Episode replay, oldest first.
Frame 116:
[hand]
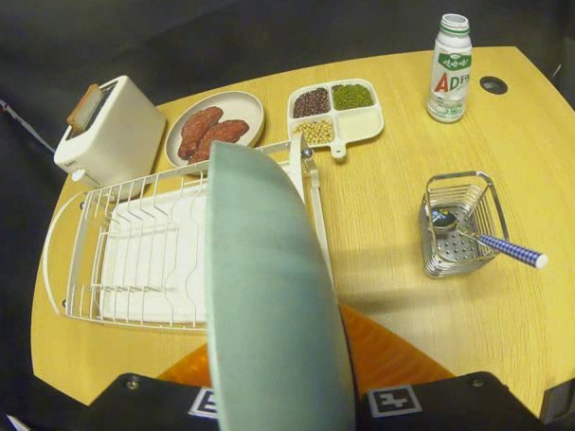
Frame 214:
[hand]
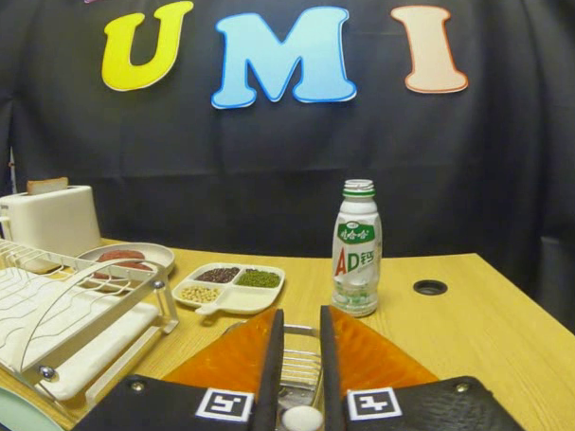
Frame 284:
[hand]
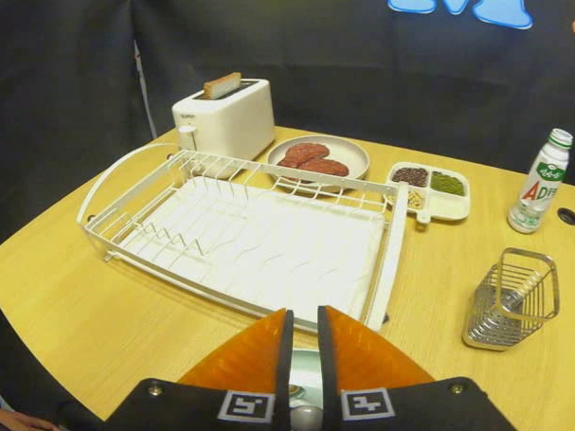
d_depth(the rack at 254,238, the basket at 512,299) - 6 in.
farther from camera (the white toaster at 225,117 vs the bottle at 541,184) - The white toaster.
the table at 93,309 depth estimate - 14 in.
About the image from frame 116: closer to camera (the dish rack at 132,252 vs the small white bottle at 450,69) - The small white bottle.
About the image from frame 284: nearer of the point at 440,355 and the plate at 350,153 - The point at 440,355.
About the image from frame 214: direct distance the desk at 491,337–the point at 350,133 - 22 in.
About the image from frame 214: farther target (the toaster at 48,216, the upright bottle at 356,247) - The toaster.
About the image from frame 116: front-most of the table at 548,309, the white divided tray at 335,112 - The table.
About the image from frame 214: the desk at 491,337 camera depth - 11 in.
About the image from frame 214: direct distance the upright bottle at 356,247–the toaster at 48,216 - 21 in.
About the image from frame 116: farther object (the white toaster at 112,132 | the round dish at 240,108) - The round dish.
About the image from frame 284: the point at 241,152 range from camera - 23 in.
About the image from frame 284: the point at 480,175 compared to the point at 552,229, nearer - The point at 552,229.
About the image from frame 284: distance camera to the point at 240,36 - 28 in.
